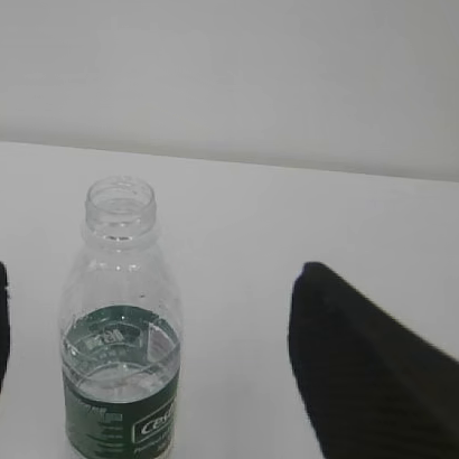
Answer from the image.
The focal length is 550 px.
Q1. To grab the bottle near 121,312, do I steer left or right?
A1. Left

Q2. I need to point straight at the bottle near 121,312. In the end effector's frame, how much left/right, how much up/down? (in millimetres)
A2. 10 millimetres left; 87 millimetres down

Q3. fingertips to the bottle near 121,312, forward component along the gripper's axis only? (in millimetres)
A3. 98 millimetres

